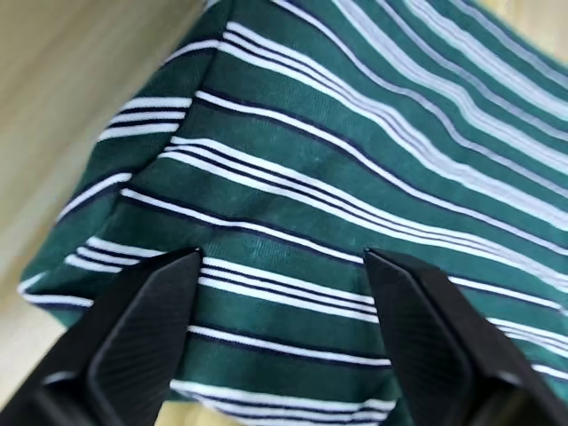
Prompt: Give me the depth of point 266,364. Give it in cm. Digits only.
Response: 9.6

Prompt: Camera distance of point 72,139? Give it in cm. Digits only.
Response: 8.9

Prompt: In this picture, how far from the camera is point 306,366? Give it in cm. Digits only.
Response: 10.0

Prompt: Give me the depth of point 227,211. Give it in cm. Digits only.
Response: 10.0

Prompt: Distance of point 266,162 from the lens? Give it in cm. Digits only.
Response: 10.6

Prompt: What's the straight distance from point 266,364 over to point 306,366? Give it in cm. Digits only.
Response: 1.5

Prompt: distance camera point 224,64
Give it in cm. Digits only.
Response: 10.5

